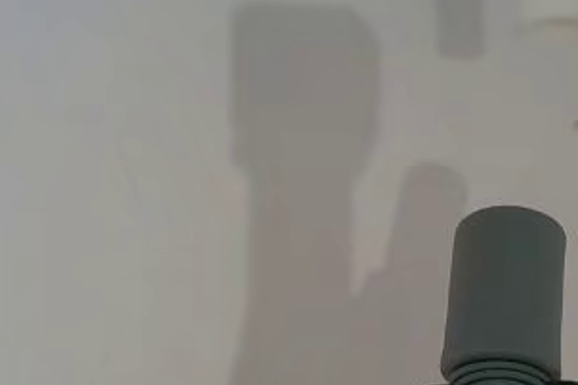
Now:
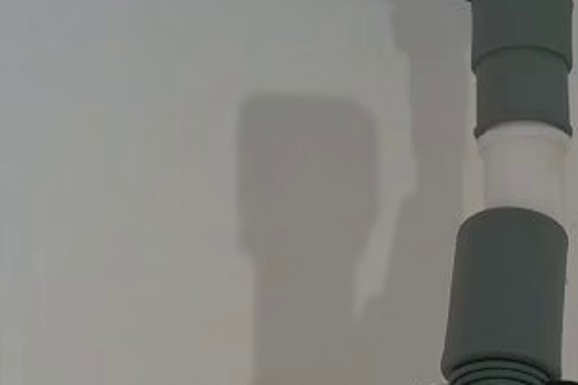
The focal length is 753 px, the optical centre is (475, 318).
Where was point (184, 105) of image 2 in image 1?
out of view
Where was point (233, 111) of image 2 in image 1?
out of view
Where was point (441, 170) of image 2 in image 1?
[458, 3]
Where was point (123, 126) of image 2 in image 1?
out of view
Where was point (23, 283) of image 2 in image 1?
[39, 109]
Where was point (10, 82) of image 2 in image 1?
out of view
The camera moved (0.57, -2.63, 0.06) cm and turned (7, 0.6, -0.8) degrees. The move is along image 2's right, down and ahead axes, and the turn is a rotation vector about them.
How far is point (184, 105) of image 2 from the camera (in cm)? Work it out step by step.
Match in image 1: out of view, so can't triangulate
Depth ≈ 25.8 cm
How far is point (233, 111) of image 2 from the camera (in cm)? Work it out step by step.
Match in image 1: out of view, so can't triangulate
Depth ≈ 26.6 cm
